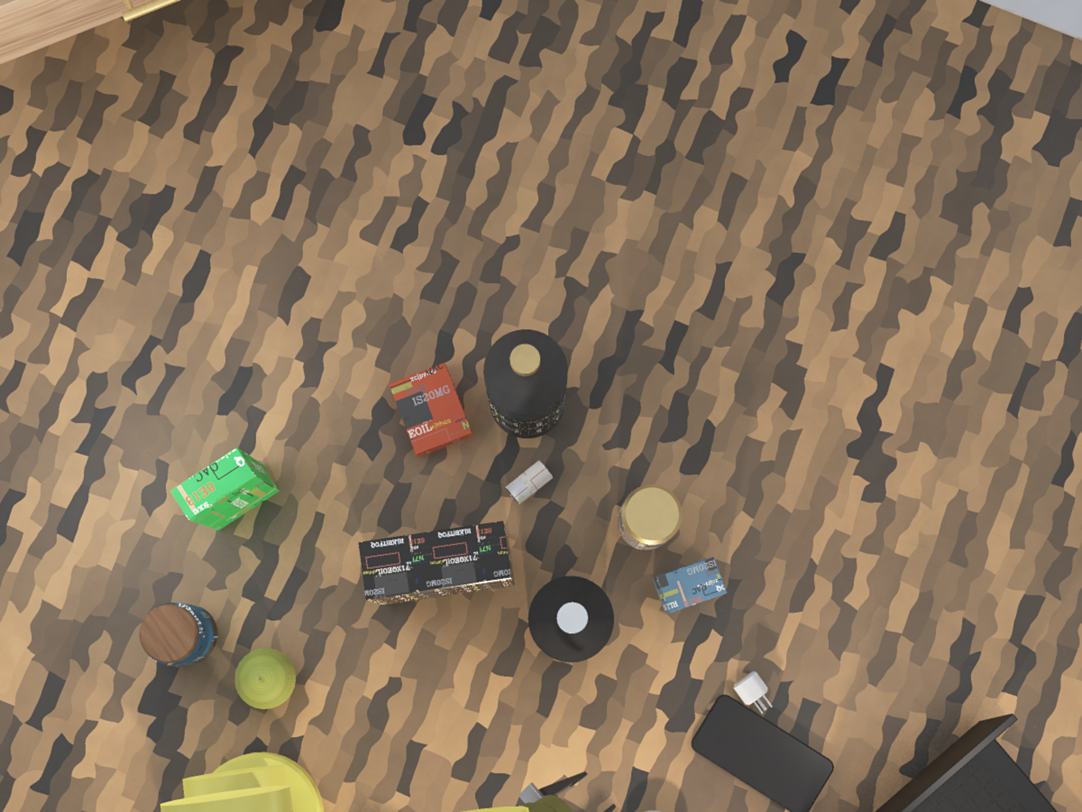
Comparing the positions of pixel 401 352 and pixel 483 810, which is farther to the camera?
pixel 401 352

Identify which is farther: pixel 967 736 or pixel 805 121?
pixel 805 121

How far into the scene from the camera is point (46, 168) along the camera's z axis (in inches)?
83.95

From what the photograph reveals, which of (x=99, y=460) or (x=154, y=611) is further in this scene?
(x=99, y=460)

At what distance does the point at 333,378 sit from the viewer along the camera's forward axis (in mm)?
2099

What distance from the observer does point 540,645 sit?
1.82 m

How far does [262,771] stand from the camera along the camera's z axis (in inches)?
73.20

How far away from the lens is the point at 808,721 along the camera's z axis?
2046 millimetres

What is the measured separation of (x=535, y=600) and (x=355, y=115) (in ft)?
2.18

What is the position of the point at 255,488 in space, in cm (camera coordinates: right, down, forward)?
(-31.4, 9.1, 197.2)

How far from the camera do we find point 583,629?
1.78 meters

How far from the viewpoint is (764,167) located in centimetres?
213.3

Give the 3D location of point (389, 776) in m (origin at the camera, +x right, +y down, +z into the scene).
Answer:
(-0.173, 0.421, 2.038)

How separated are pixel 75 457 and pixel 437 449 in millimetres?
422

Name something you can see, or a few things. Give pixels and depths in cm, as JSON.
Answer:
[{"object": "phone", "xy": [762, 755], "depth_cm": 203.3}, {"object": "charger", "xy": [752, 690], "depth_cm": 202.5}]

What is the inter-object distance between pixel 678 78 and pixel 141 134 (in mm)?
645

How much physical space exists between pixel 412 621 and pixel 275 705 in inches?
7.14

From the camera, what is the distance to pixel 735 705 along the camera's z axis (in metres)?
2.04
